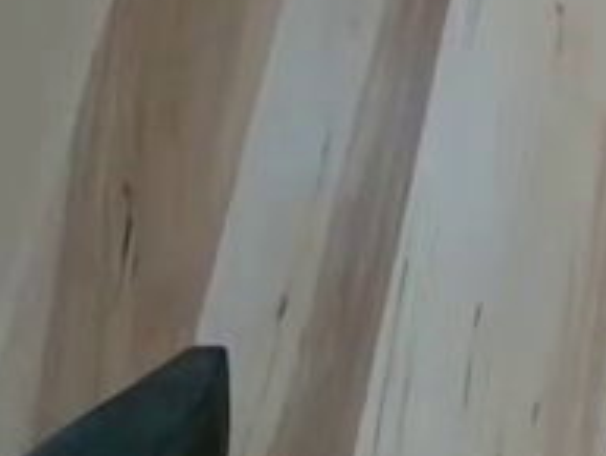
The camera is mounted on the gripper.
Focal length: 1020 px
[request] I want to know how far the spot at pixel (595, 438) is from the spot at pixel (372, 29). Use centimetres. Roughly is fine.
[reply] 12
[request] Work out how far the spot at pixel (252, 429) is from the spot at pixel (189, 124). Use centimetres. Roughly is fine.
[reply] 8
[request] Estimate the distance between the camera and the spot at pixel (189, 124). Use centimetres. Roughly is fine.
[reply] 26
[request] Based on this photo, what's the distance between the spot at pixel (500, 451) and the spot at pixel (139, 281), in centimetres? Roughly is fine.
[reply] 10
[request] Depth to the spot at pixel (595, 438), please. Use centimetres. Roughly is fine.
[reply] 25
